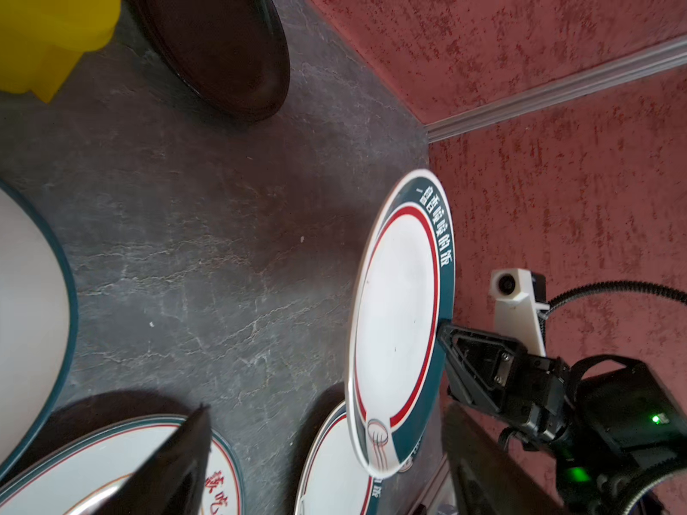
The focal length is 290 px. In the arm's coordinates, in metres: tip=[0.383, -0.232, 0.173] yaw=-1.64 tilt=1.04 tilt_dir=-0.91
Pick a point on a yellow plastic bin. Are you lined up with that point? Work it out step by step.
Yellow plastic bin: at (10, 45)
Spot straight below the gripper: (131, 361)
Gap right in the picture: about -0.075 m
Gap up in the picture: about 0.131 m
Picture right, in the arm's axes = (cos(yaw), sin(yaw)) = (cos(-1.64), sin(-1.64)) = (-0.069, -0.998)
Picture up, in the arm's axes = (-sin(yaw), cos(yaw)) = (0.998, -0.069)
Move = gap right * picture right + gap up * picture up = -0.075 * (-0.069, -0.998) + 0.131 * (0.998, -0.069) = (0.136, 0.066) m
Goal = tip + move = (0.383, -0.232) + (0.136, 0.066) = (0.519, -0.166) m
Distance to move = sqrt(0.136^2 + 0.066^2) = 0.151 m
Lined up (within 0.02 m)? 0.151 >= 0.02, so no
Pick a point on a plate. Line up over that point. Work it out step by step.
Plate: at (405, 285)
Spot straight below the gripper: (131, 361)
Gap right in the picture: about 0.125 m
Gap up in the picture: about 0.048 m
Picture right, in the arm's axes = (cos(yaw), sin(yaw)) = (cos(-1.64), sin(-1.64)) = (-0.069, -0.998)
Picture up, in the arm's axes = (-sin(yaw), cos(yaw)) = (0.998, -0.069)
Move = gap right * picture right + gap up * picture up = 0.125 * (-0.069, -0.998) + 0.048 * (0.998, -0.069) = (0.039, -0.128) m
Goal = tip + move = (0.383, -0.232) + (0.039, -0.128) = (0.422, -0.360) m
Distance to move = sqrt(0.039^2 + (-0.128)^2) = 0.134 m
Lined up before the move (within 0.02 m)? 0.134 >= 0.02, so no
